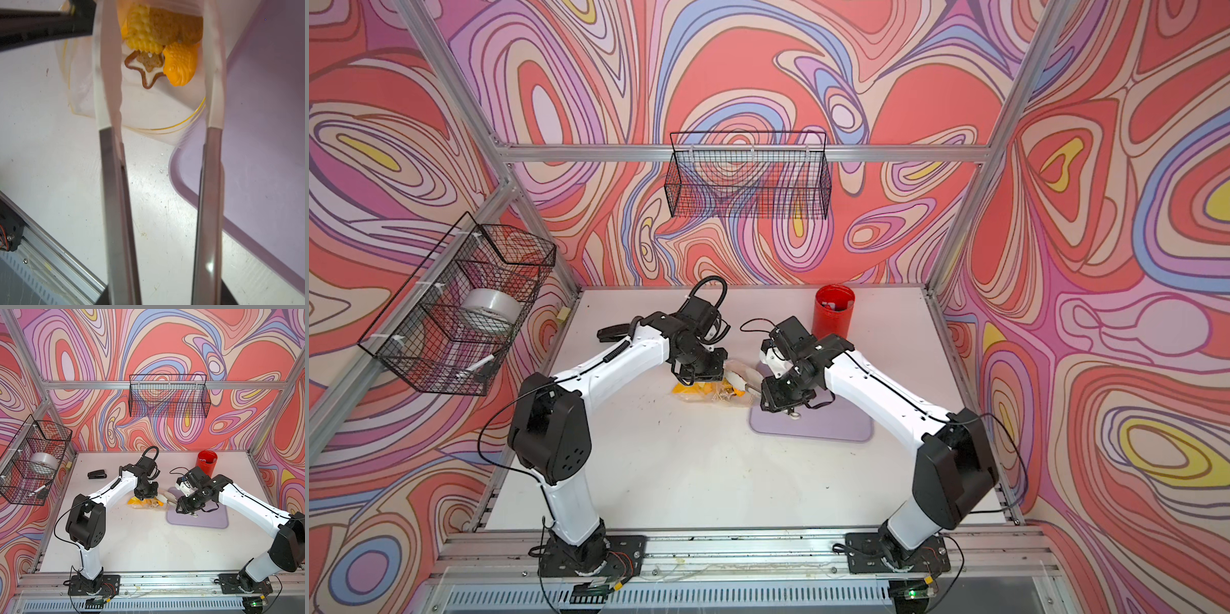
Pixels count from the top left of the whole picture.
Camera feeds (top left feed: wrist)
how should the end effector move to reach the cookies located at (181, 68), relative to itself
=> right by 0.01 m, then up by 0.09 m, then forward by 0.14 m
